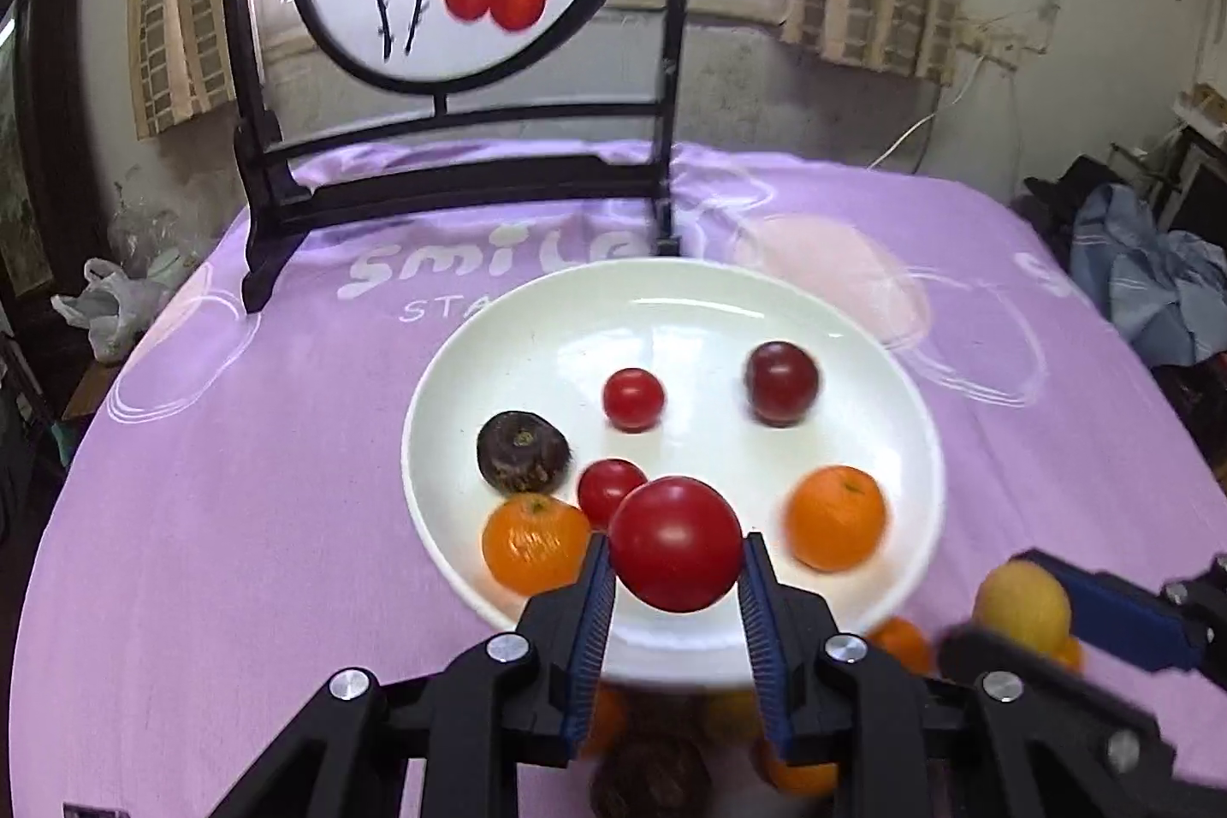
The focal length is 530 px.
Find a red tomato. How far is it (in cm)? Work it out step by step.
Location: (674, 538)
Edge pixels: (628, 495), (725, 592)
Apparent span = √((725 − 628)² + (592 − 495)²) = 137 px
True span ≈ 2.9 cm
Distance = focal length × true span ÷ apparent span = 530 × 2.9 ÷ 137 = 11.2 cm
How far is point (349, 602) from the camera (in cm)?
19.0
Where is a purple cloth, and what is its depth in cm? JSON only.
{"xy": [233, 550], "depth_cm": 19.1}
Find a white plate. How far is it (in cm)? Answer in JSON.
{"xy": [542, 349], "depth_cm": 29.1}
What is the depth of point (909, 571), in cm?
19.0
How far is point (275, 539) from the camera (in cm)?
20.1
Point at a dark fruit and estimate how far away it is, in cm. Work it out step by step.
Location: (522, 453)
Edge pixels: (477, 452), (570, 452)
Apparent span = 570 − 477 = 93 px
True span ≈ 4.2 cm
Distance = focal length × true span ÷ apparent span = 530 × 4.2 ÷ 93 = 23.9 cm
